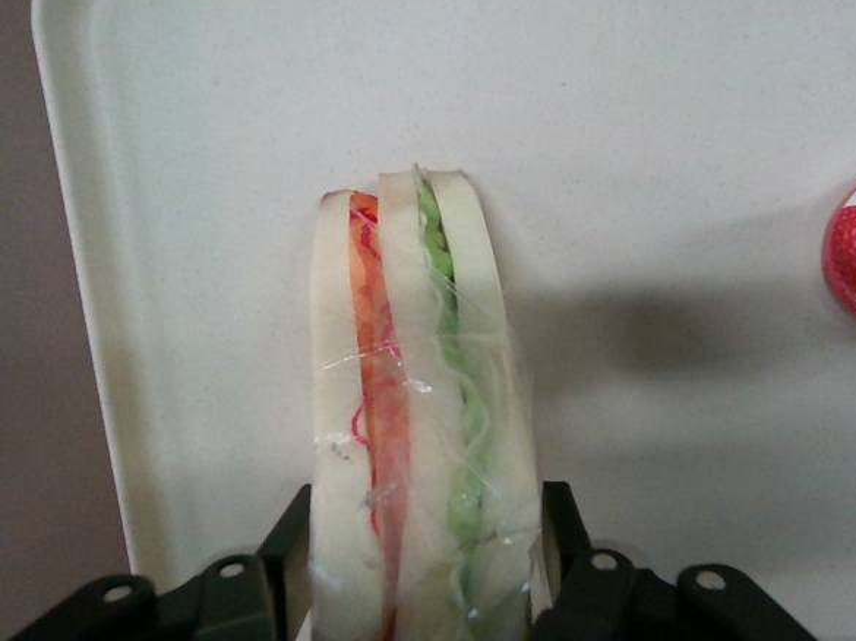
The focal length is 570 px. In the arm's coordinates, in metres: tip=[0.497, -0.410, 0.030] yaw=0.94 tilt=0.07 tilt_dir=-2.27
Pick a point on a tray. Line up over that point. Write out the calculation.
Tray: pixel (662, 110)
Spot straight below the gripper: (430, 480)
Gap right in the picture ≈ 0.067 m
Gap up in the picture ≈ 0.106 m
Picture right, in the arm's axes = (cos(yaw), sin(yaw)) = (cos(0.94), sin(0.94)) = (0.590, 0.808)
Picture up, in the arm's axes = (-sin(yaw), cos(yaw)) = (-0.808, 0.590)
Move = gap right * picture right + gap up * picture up = 0.067 * (0.590, 0.808) + 0.106 * (-0.808, 0.590) = (-0.046, 0.117) m
Goal = tip + move = (0.497, -0.410) + (-0.046, 0.117) = (0.451, -0.293) m
Distance to move = sqrt((-0.046)^2 + 0.117^2) = 0.126 m
Lined up before moving (within 0.02 m)? 0.126 >= 0.02, so no
